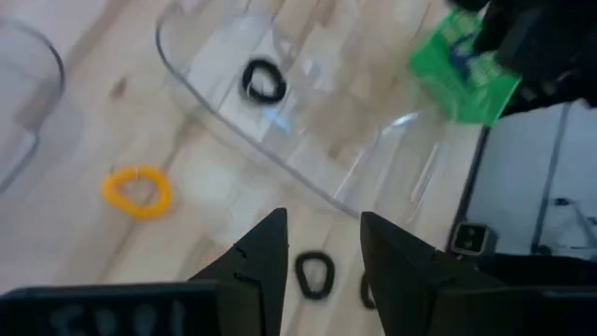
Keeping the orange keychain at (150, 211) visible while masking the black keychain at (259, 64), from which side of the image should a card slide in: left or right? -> right
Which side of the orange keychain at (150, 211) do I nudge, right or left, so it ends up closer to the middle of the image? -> left
